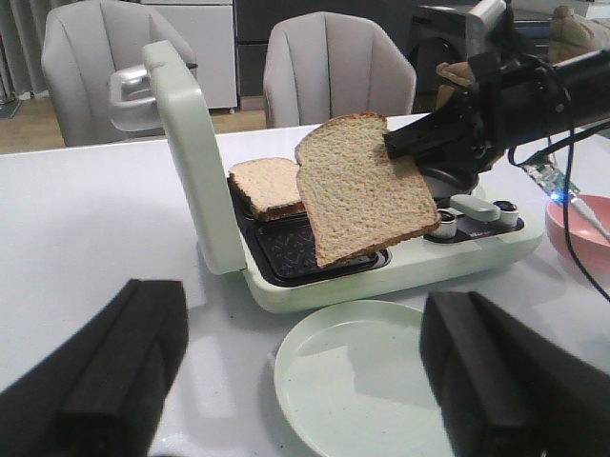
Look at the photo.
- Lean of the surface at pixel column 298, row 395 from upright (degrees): 88
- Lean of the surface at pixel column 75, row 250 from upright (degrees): 90
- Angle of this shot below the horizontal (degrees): 32
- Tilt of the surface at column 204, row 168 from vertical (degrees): 0
